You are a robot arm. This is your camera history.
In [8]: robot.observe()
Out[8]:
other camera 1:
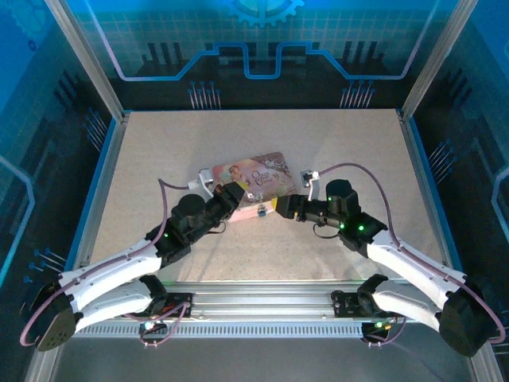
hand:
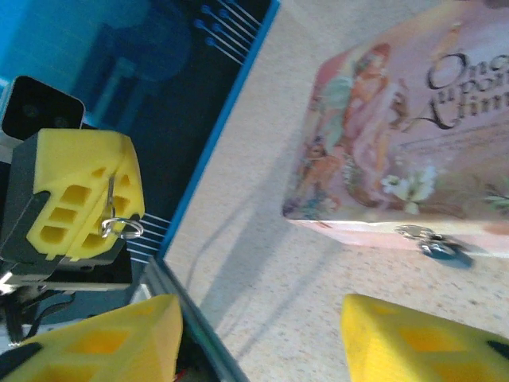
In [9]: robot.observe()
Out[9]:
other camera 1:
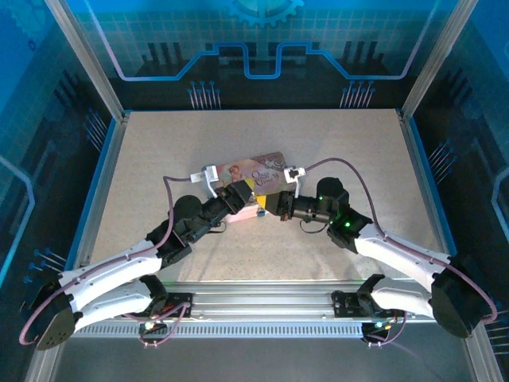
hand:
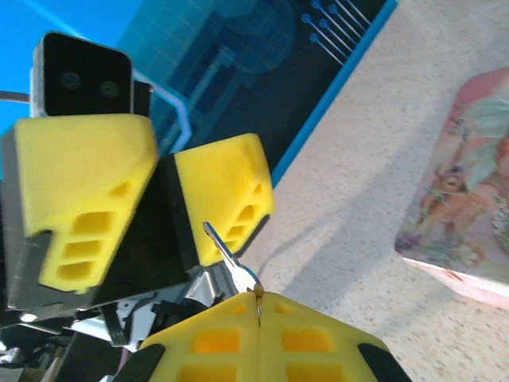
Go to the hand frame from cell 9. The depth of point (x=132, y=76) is 6.7 inches.
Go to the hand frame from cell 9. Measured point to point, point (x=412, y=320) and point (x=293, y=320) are 11.0 inches apart.
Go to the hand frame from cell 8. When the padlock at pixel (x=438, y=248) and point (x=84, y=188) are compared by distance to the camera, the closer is point (x=84, y=188).
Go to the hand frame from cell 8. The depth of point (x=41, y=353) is 2.4 inches.
